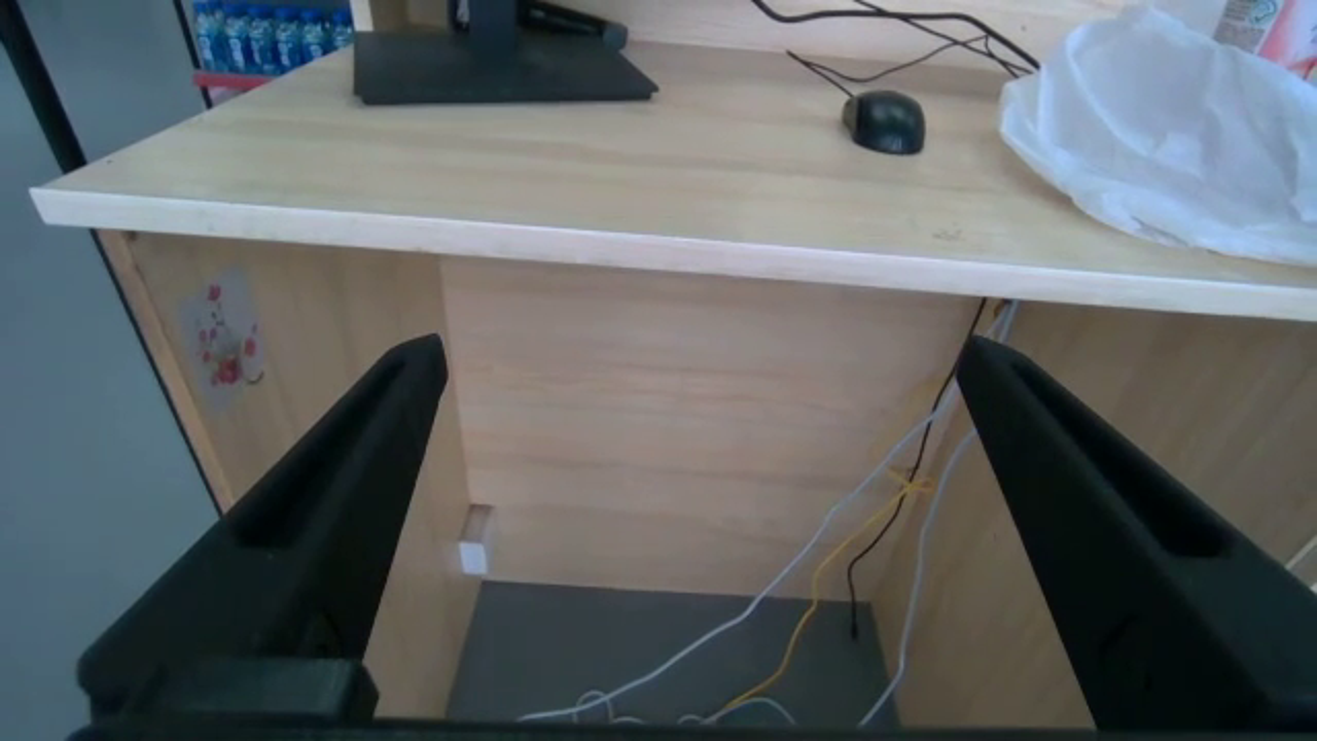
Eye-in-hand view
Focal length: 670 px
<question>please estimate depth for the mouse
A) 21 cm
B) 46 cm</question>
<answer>B</answer>
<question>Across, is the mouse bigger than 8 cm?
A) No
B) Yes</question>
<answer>A</answer>
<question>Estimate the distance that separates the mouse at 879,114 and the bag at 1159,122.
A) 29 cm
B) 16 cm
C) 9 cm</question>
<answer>B</answer>
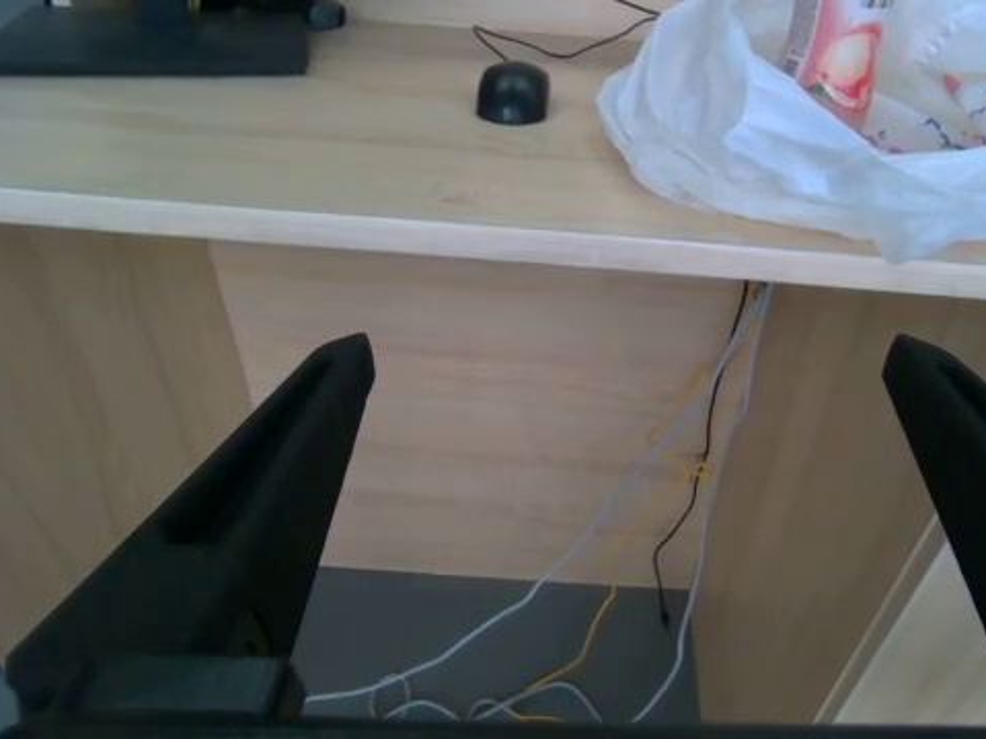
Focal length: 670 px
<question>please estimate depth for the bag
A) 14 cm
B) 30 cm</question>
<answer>B</answer>
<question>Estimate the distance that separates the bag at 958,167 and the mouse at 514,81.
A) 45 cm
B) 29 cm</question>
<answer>B</answer>
